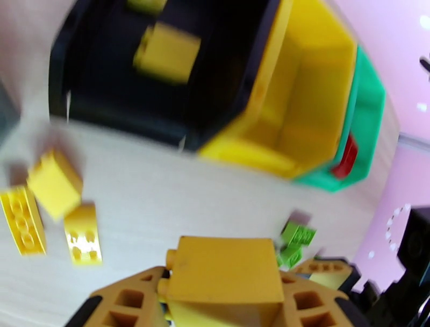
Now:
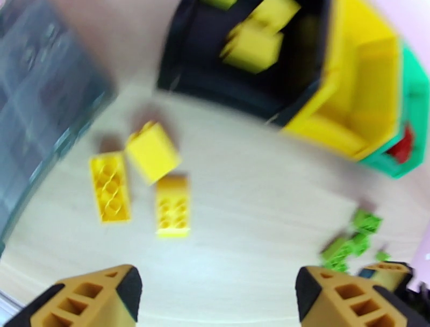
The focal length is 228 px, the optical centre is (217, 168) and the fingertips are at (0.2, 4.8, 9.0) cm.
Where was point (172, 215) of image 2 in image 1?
[81, 247]
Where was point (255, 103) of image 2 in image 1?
[161, 130]
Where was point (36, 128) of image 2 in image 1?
out of view
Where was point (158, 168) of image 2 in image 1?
[61, 202]
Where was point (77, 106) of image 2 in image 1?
out of view
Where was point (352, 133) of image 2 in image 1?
[281, 155]
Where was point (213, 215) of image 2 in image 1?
[124, 241]
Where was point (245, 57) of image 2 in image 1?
[156, 70]
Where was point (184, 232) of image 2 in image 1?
[96, 261]
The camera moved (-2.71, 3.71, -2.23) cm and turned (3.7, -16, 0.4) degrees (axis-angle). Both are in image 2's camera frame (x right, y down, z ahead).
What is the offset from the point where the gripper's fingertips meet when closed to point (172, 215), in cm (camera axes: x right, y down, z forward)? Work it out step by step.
In image 1: (81, 247)
Lens distortion: too large to triangulate
Depth ≈ 20.8 cm
Right of the camera ≈ -4.2 cm
Down from the camera ≈ 4.5 cm
Offset = (right, down, depth) - fingertips = (-4.2, 4.5, 20.8) - (0.2, 4.8, 9.0) = (-4.4, -0.3, 11.8) cm
Between the fingers? no
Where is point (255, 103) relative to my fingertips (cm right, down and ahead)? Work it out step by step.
In image 1: (161, 130)
Lens distortion: small
With the camera's turn undone = (161, 130) rotated by (-3.7, 16, -0.4) degrees = (226, 146)
Shift in y = 146 - 103 = 43 px
Pixels from centre = 146 - 168 = -22 px
Depth = (focal length · move down - pixels from centre · move ahead) / shift = (228 · 3.71 - (-22) · (-2.23)) / 43 = (845.88 - 49.06) / 43 = 796.82 / 43 = 18.5 cm
Right of the camera ≈ 3.3 cm
Down from the camera ≈ -5.5 cm
Offset = (right, down, depth) - fingertips = (3.3, -5.5, 18.5) - (0.2, 4.8, 9.0) = (3.1, -10.3, 9.5) cm
Between the fingers? no
